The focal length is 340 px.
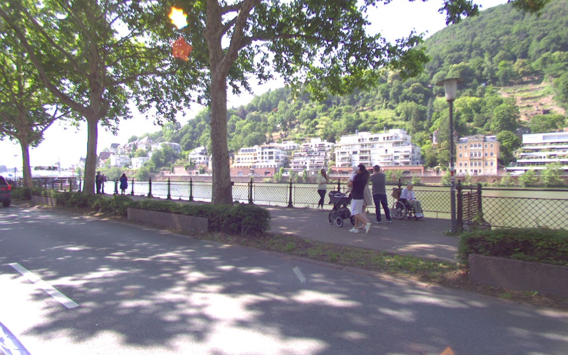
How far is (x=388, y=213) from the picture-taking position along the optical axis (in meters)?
10.4

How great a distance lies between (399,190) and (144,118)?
21998mm

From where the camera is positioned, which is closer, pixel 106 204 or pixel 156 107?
pixel 106 204

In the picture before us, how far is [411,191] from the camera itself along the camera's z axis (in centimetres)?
1125

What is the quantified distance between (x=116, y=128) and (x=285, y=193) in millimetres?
26547

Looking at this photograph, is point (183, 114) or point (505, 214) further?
point (183, 114)

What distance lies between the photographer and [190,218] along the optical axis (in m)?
9.12

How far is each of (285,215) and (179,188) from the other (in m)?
9.47

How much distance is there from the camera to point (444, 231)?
880cm

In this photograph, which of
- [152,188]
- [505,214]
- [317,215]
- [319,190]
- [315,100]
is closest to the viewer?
[505,214]

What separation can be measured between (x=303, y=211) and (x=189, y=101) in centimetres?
1288

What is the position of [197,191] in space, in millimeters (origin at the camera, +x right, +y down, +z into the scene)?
(-4870, 780, 18685)

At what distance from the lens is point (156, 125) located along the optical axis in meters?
25.1

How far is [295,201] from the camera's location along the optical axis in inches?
602

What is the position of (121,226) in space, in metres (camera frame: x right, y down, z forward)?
(-5.07, 1.48, 10.31)

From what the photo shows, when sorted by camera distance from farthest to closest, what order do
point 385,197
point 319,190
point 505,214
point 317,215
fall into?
point 319,190
point 317,215
point 385,197
point 505,214

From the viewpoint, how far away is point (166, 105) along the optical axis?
27314 millimetres

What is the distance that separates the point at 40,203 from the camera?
58.7 feet

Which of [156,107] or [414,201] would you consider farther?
[156,107]

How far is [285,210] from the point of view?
13935mm

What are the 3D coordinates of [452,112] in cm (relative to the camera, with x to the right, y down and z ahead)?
(411, -155, 834)

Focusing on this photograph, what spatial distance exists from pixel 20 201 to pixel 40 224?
41.3 feet

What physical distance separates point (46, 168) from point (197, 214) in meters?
84.0
